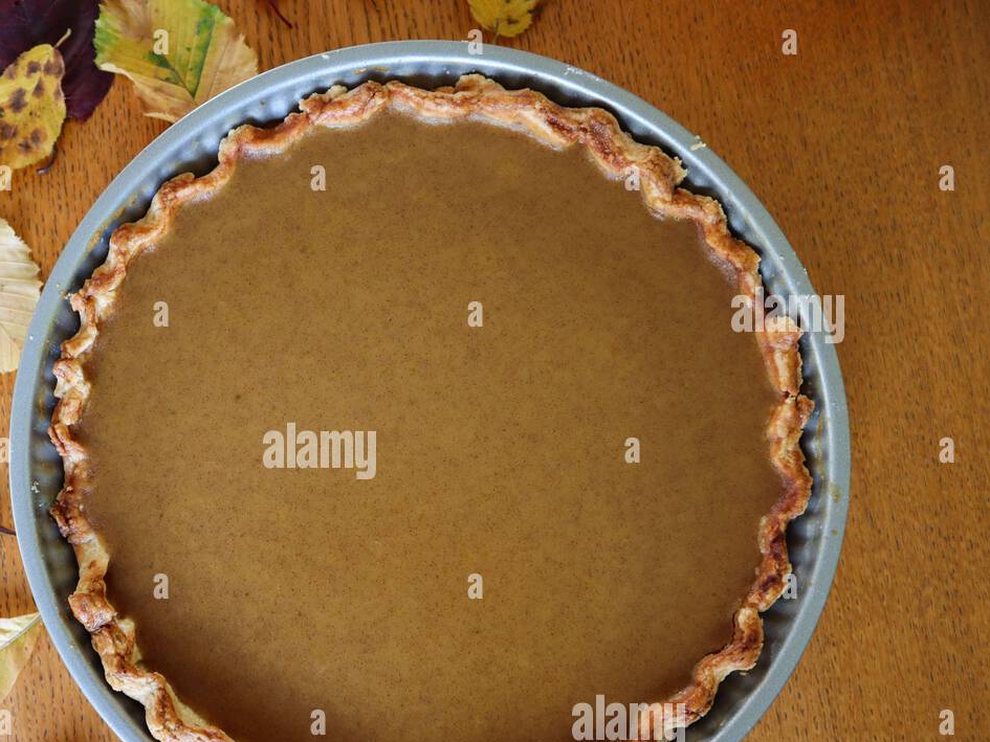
**Question:** Not the length, the width: how wide is the pumpkin pie?
(a) 484 millimeters
(b) 235 millimeters
**Answer:** b

